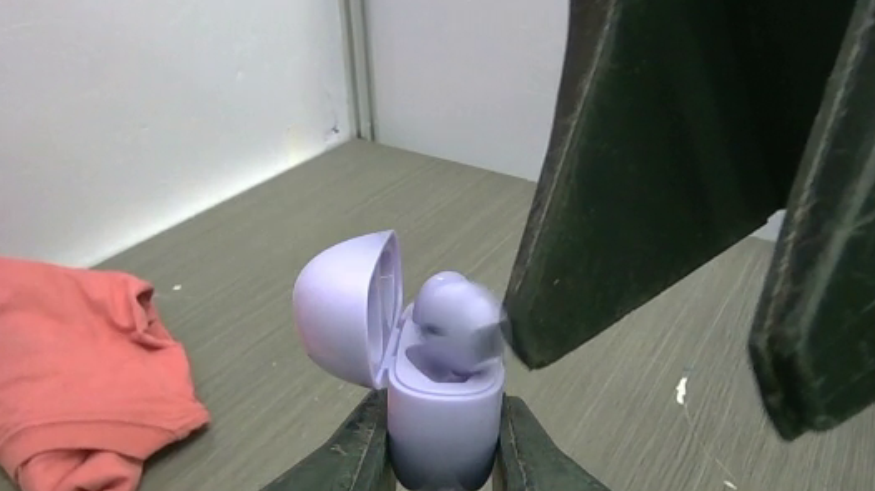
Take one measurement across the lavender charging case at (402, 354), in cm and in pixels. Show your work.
True span ≈ 4.9 cm
Edges: (328, 250), (488, 473)
Span in the image = sqrt((488 - 328)^2 + (473 - 250)^2) = 274 px
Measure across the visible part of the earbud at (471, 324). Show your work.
True span ≈ 1.5 cm
Edges: (415, 324), (503, 324)
Span in the image = 503 - 415 = 88 px
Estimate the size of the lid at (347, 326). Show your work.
True span ≈ 2.6 cm
Edges: (347, 240), (347, 380)
Span in the image = 380 - 240 = 140 px
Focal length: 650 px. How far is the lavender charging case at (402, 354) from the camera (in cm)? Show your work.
Distance from the camera = focal length * true span / span in the image = 650 * 4.9 / 274 = 11.6 cm
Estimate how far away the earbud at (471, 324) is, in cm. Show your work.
Distance from the camera = focal length * true span / span in the image = 650 * 1.5 / 88 = 11.1 cm
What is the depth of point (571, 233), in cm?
11.5
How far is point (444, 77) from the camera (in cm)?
84.4
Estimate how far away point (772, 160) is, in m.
0.141
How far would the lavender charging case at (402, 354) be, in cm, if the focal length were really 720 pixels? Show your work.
Distance from the camera = focal length * true span / span in the image = 720 * 4.9 / 274 = 12.9 cm
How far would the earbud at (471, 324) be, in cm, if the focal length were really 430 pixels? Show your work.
Distance from the camera = focal length * true span / span in the image = 430 * 1.5 / 88 = 7.3 cm
